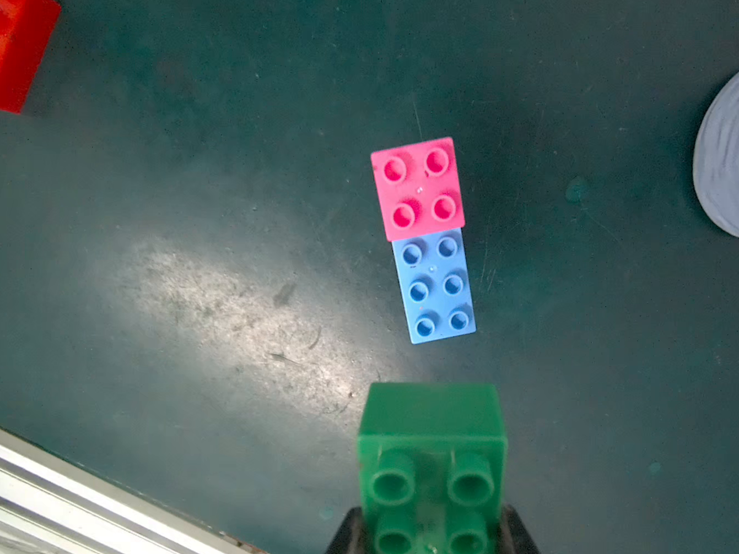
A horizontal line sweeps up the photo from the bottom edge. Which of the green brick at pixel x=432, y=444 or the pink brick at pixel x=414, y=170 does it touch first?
the green brick
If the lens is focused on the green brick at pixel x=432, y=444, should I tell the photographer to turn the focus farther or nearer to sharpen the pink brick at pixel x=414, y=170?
farther
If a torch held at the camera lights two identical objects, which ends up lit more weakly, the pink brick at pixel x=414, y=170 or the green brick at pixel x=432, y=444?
the pink brick
